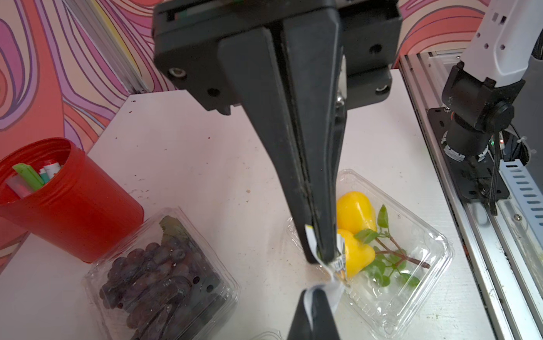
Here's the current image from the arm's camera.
Given 90 cm, is the spot at pixel [478, 158] nearer the camera than that?
yes
What's the depth of the spot at pixel [489, 175] in this frame? [cm]
35.2 cm
Which is closer: the spot at pixel [55, 156], the spot at pixel [36, 264]?
the spot at pixel [55, 156]
depth from camera for the spot at pixel [52, 16]
[cm]
61.3 cm
what is distance of the spot at pixel [220, 194] to the camera
[cm]
47.7 cm
What's the camera's distance to the spot at pixel [403, 170]? [cm]
41.3 cm
dist the spot at pixel [52, 16] to the spot at pixel [55, 156]? [cm]
37.7 cm
